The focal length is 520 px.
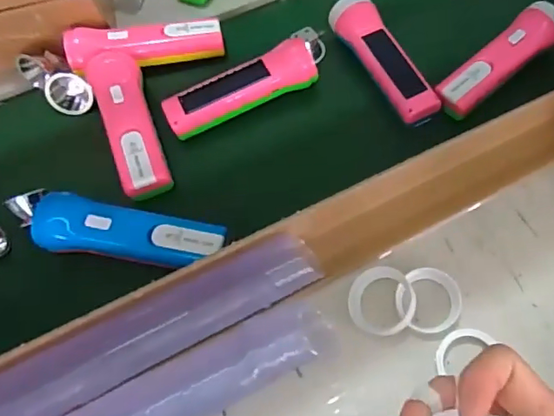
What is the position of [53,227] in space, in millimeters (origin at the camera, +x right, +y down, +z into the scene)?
(-177, 14, 465)

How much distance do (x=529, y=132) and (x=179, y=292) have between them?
34.4 cm

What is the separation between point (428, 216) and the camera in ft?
1.537

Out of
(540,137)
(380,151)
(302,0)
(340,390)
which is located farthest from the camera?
(302,0)

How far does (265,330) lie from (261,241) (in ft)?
0.235

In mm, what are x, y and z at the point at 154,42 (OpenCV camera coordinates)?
(-126, -178, 574)

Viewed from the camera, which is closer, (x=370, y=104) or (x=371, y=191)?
(x=371, y=191)

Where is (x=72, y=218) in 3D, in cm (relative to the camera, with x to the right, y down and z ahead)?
(-16.4, 0.8, 46.9)

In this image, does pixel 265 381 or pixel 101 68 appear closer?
pixel 265 381

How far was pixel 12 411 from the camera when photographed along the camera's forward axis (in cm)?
41.0

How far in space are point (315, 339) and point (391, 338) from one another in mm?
62

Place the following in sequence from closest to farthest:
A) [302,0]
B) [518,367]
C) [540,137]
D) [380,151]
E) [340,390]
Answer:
[518,367], [340,390], [540,137], [380,151], [302,0]

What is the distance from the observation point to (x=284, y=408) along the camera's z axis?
0.411 metres

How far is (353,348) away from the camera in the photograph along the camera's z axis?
0.419m

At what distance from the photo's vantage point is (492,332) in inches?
16.12

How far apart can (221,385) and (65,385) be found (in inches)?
4.36

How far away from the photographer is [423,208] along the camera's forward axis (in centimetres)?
46.6

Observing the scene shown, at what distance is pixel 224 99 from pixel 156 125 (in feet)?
0.253

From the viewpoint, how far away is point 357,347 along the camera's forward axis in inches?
16.50

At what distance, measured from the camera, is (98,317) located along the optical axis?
1.379 ft

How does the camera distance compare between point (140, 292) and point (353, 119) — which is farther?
point (353, 119)

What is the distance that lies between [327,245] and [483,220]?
0.468 ft

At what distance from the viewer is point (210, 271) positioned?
419 millimetres
